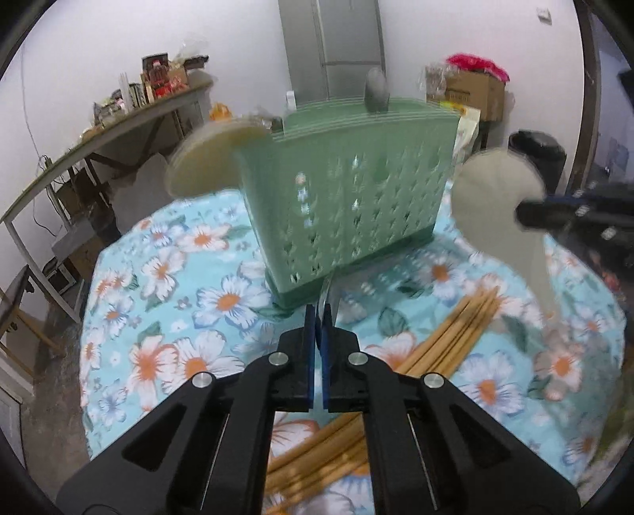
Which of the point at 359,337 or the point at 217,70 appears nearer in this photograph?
the point at 359,337

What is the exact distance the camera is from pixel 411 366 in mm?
141

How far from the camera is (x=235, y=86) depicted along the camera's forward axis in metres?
1.66

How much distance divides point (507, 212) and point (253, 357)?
19.3 centimetres

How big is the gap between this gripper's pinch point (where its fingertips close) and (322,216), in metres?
0.07

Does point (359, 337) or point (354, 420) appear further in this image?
point (359, 337)

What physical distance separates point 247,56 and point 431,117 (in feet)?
7.29

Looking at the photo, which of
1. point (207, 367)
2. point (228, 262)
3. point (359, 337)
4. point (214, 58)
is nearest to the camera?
point (207, 367)

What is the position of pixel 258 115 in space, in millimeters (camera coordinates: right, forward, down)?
(-520, 1823, -1180)

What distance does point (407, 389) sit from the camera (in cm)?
6.7

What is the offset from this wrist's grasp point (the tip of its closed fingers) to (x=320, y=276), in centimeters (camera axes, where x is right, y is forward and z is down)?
(0.1, 6.8, -1.5)

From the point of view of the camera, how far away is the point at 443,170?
7.50 inches

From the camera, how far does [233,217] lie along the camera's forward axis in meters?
0.29

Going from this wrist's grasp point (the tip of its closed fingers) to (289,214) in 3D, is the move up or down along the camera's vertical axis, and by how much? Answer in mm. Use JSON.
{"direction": "up", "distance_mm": 58}

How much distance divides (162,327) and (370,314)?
0.18 metres

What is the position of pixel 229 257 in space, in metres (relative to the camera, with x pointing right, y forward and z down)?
(-0.090, 0.235, 0.005)

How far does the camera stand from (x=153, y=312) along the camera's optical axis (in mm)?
186

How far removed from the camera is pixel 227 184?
127mm

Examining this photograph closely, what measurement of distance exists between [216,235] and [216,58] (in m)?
2.11

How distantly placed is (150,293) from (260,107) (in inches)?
85.26

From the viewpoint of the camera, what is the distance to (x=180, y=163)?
8.6 cm

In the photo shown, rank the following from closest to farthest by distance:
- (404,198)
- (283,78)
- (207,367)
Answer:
(207,367) → (404,198) → (283,78)

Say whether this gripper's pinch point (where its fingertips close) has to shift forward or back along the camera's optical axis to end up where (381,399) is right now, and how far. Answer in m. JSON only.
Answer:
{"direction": "back", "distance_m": 0.073}

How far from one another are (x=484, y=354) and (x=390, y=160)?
158 mm

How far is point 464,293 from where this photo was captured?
18.4cm

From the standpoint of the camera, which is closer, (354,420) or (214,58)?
(354,420)

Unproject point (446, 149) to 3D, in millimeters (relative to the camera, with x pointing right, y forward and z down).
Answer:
(109, 174, -87)
